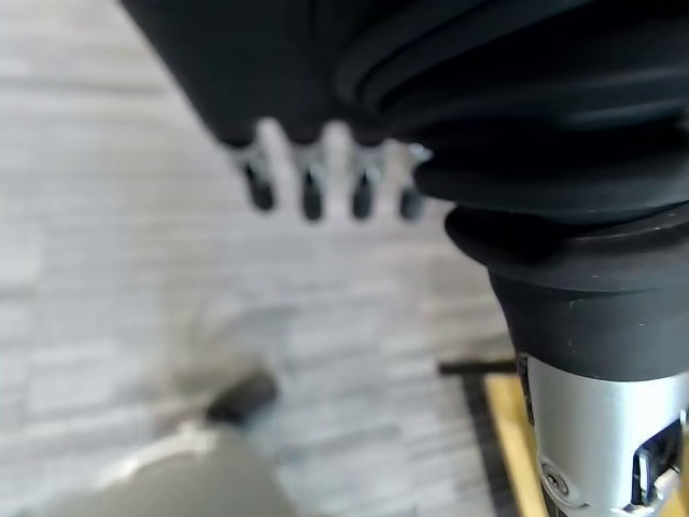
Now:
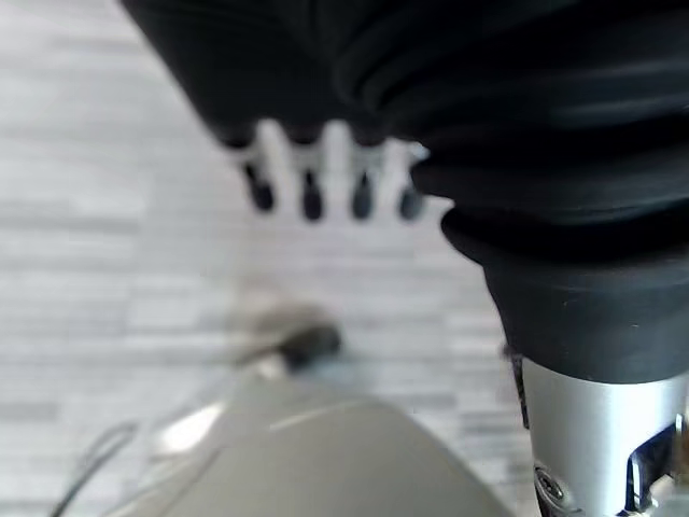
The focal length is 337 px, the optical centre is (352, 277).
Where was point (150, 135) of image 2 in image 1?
[34, 185]
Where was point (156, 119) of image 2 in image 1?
[40, 166]
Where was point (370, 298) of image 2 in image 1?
[304, 340]
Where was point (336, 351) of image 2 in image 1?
[272, 401]
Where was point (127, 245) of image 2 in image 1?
[16, 317]
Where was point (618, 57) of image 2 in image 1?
on the gripper
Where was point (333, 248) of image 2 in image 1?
[260, 291]
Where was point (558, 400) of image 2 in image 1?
on the gripper
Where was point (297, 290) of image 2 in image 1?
[224, 342]
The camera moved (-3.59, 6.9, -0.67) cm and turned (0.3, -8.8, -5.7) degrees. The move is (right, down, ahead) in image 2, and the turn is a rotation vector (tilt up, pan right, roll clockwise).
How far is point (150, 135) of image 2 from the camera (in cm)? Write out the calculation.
In image 1: (34, 185)
Lens distortion: small
With the camera's turn undone = (34, 185) rotated by (-0.3, 8.8, 5.7) degrees = (129, 172)
Disparity in y = 172 - 135 = 37 px
Pixels from centre = 172 - 277 = -105 px
Depth = (focal length * move down - pixels from centre * move ahead) / disparity = (337 * 6.9 - (-105) * (-0.67)) / 37 = (2325.3 - 70.35) / 37 = 2254.95 / 37 = 60.9 cm
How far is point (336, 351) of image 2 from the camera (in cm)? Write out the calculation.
In image 1: (272, 401)
Lens distortion: small
With the camera's turn undone = (272, 401) rotated by (-0.3, 8.8, 5.7) degrees = (313, 394)
Disparity in y = 394 - 351 = 43 px
Pixels from centre = 394 - 277 = 117 px
Depth = (focal length * move down - pixels from centre * move ahead) / disparity = (337 * 6.9 - 117 * (-0.67)) / 43 = (2325.3 - (-78.39)) / 43 = 2403.69 / 43 = 55.9 cm
